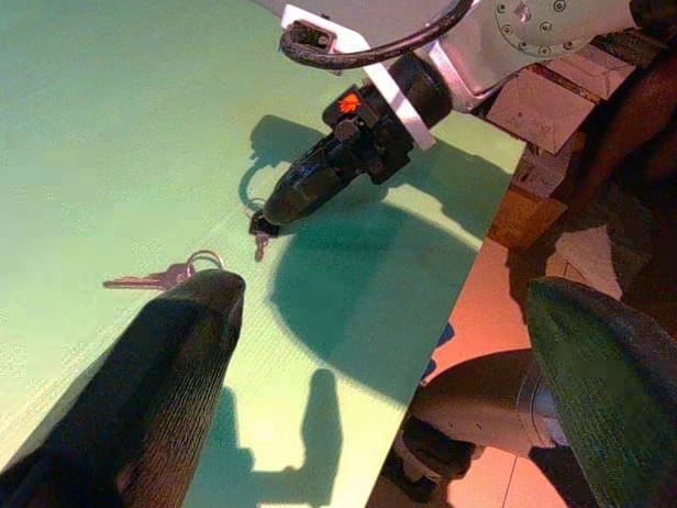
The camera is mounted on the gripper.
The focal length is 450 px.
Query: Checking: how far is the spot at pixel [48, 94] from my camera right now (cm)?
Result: 33
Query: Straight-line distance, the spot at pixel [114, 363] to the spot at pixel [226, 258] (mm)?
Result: 223
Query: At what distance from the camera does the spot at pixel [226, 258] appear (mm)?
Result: 285
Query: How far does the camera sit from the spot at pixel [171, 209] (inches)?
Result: 12
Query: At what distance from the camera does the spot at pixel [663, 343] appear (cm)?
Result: 7
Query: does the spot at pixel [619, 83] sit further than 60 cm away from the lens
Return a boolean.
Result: true
